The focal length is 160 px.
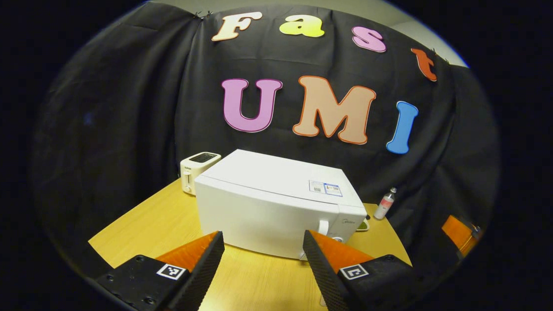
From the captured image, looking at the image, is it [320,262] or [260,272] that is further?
[260,272]

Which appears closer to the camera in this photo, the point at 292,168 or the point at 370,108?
the point at 292,168

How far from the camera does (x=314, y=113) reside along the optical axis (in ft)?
2.087

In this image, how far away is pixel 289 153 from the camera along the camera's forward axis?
725mm

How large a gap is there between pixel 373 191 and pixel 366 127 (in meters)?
0.360

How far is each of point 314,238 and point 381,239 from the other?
59.9 centimetres

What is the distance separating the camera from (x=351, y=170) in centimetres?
67.5

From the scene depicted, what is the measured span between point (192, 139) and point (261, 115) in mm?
405

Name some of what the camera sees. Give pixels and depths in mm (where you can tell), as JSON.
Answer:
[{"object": "microwave oven", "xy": [274, 207], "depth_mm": 299}, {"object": "handle", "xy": [323, 227], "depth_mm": 285}, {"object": "white toaster", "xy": [196, 169], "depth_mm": 570}, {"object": "wooden table", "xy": [254, 286]}]

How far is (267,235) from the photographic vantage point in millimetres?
330

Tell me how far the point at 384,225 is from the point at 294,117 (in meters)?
0.700

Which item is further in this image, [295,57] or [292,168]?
[295,57]

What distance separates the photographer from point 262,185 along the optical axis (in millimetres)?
341

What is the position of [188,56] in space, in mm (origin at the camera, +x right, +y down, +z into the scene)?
(-486, -668, 641)

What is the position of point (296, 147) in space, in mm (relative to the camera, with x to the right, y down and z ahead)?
(92, -43, 707)

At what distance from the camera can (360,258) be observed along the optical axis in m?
0.077

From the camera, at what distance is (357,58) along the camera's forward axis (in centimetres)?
51.7

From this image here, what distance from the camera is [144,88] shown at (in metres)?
0.479
